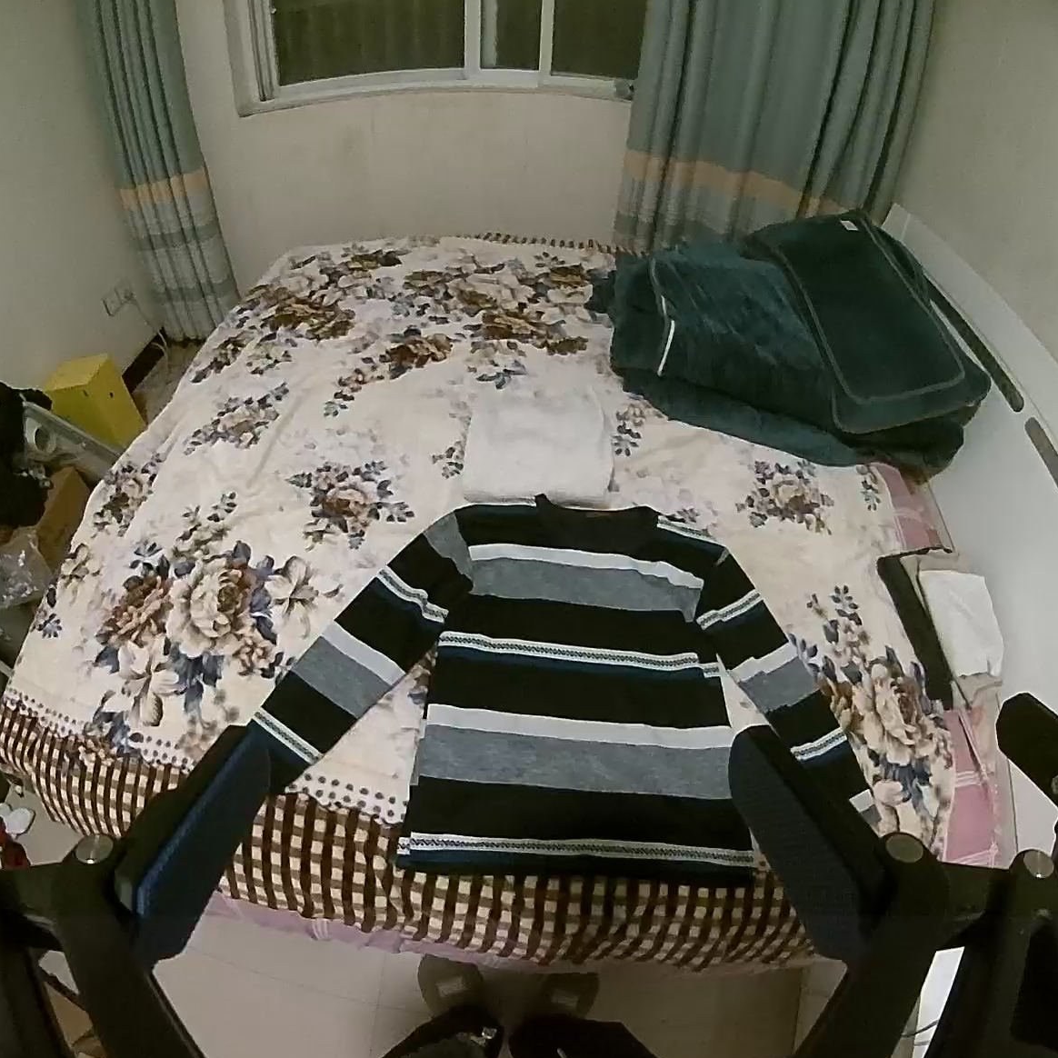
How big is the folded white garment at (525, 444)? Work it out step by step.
Real size ~ 25.7 cm
Endpoints: (466, 442), (611, 447)
Apparent size = sqrt((611 - 466)**2 + (447 - 442)**2) = 145 px
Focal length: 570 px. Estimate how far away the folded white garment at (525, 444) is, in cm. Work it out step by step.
Distance from the camera = focal length * real size / apparent size = 570 * 25.7 / 145 = 101.0 cm
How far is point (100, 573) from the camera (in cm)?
86.7
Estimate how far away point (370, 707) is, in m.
0.756
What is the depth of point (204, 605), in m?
0.833
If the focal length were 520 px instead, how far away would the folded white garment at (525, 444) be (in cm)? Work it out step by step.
Distance from the camera = focal length * real size / apparent size = 520 * 25.7 / 145 = 92.2 cm
